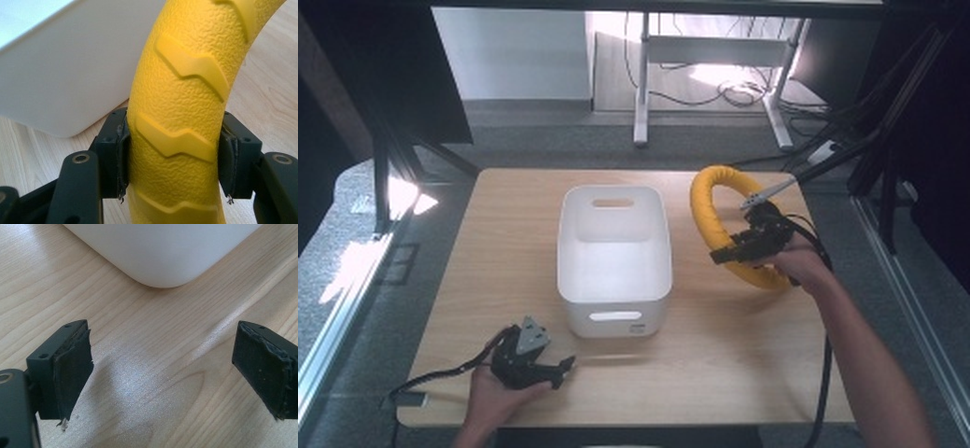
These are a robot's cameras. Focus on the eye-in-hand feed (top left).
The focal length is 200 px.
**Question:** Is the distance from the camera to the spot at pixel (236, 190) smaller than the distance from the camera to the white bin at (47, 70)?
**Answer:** Yes

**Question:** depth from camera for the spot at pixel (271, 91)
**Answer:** 219 mm

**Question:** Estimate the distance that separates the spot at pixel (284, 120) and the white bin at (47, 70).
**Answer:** 225 mm

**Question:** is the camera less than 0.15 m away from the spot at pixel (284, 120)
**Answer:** No

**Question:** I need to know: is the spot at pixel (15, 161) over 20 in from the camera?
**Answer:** No

